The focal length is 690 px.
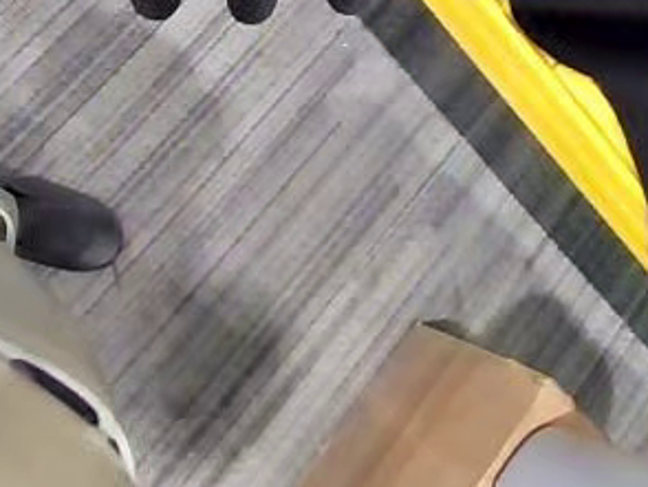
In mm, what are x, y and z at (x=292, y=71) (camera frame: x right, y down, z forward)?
(-28, -155, 611)

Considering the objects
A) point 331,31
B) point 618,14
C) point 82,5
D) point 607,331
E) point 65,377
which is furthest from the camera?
point 607,331

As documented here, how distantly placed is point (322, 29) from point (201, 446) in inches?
15.14

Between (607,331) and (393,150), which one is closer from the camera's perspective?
(393,150)

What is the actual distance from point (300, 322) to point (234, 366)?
71 millimetres

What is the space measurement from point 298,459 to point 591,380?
0.322 m

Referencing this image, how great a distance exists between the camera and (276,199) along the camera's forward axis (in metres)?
0.616

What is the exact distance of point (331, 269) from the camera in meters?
0.642

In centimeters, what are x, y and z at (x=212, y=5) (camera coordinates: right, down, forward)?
(-9.6, -20.7, 57.7)

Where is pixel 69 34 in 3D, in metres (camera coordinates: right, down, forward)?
(-0.207, -0.171, 0.532)

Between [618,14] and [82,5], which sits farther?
[82,5]

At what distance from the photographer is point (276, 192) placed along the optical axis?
616 mm

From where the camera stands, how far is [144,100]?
1.843 feet

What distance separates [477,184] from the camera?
2.277 ft

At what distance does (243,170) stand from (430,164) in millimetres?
186

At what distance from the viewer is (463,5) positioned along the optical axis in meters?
0.513

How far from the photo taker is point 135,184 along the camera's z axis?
565 mm

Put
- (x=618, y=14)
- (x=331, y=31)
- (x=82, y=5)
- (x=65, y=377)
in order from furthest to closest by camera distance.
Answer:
(x=331, y=31)
(x=82, y=5)
(x=65, y=377)
(x=618, y=14)

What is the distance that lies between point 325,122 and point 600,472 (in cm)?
33.9

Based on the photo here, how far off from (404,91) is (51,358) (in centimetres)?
52.1

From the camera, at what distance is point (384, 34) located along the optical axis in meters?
0.643

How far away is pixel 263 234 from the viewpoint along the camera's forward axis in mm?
614

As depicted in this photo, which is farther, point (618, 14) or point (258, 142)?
point (258, 142)
